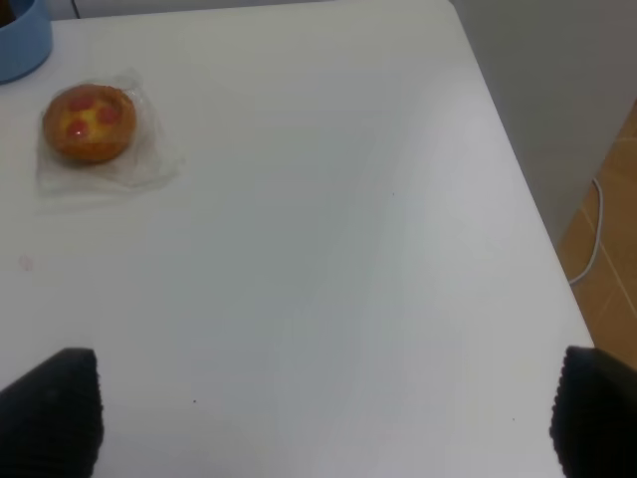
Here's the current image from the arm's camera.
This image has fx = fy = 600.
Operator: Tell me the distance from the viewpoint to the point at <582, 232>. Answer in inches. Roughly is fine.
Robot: From the lens, the point at <582, 232> is about 53 in away.
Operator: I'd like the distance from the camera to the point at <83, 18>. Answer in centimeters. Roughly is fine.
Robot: The camera sees the point at <83, 18> at a depth of 63 cm.
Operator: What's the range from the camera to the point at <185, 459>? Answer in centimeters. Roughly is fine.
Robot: The camera sees the point at <185, 459> at a depth of 36 cm.
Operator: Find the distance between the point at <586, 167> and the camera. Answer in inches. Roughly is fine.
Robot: The depth of the point at <586, 167> is 40 in.
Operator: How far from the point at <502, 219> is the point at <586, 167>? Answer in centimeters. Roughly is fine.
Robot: From the point at <586, 167> to the point at <502, 219> it is 65 cm.
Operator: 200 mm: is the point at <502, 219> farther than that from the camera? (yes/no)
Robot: Yes.
